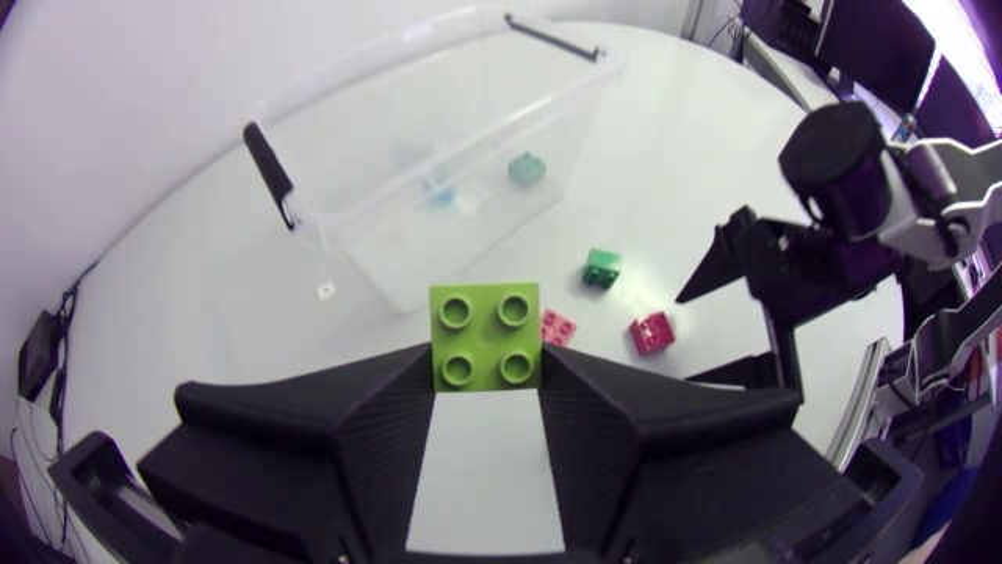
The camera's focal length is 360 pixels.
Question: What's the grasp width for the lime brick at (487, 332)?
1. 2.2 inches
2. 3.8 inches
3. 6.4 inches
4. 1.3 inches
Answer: 4.

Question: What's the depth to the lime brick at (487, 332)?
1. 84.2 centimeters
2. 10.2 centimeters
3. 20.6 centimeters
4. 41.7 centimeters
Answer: 2.

